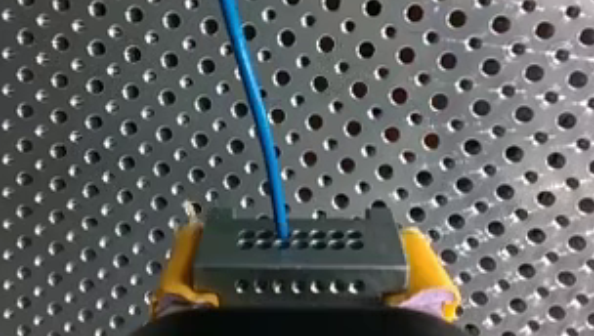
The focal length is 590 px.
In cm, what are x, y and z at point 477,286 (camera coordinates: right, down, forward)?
(9.6, 6.3, 31.6)

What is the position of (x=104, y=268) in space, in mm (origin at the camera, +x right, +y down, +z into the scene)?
(-114, 59, 348)

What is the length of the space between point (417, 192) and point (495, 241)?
0.157 feet

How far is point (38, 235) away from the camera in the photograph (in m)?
0.348

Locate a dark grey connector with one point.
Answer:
(301, 245)

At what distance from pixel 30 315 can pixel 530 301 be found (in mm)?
293

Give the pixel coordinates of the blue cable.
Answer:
(247, 65)

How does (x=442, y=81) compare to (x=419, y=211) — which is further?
(x=419, y=211)

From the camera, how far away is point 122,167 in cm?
32.9

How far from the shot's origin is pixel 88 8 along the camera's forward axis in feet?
1.004

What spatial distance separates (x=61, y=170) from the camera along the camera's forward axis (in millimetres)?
334

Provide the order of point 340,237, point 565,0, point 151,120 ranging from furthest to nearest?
1. point 151,120
2. point 565,0
3. point 340,237

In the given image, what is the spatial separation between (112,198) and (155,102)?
63mm

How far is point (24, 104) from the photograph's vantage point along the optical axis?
0.326 m

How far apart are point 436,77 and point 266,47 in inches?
3.39

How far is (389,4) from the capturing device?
284 millimetres

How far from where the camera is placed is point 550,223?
0.989 ft

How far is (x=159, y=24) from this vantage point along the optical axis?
303 mm

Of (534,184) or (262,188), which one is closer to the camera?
(534,184)
